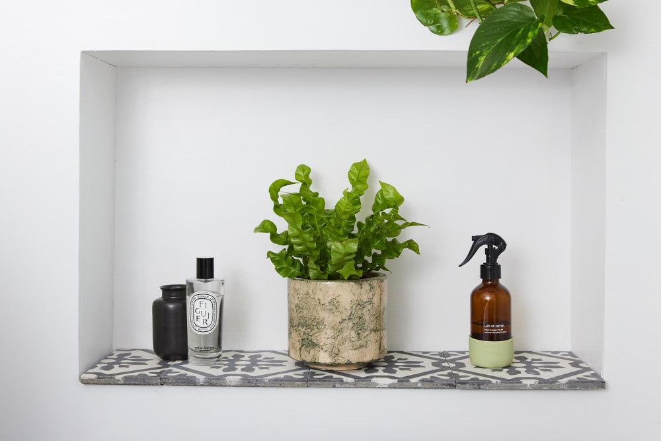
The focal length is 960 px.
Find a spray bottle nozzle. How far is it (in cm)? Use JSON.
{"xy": [490, 252], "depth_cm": 135.6}
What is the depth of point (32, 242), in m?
1.33
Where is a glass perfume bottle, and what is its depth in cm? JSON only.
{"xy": [204, 314], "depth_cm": 134.7}
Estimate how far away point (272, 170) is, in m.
1.45
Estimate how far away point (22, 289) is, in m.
1.33
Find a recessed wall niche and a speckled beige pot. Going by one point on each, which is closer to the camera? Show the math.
Recessed wall niche: at (328, 122), depth ~ 144.3 cm
Speckled beige pot: at (337, 322), depth ~ 130.8 cm
Depths: 130.8 < 144.3
Answer: speckled beige pot
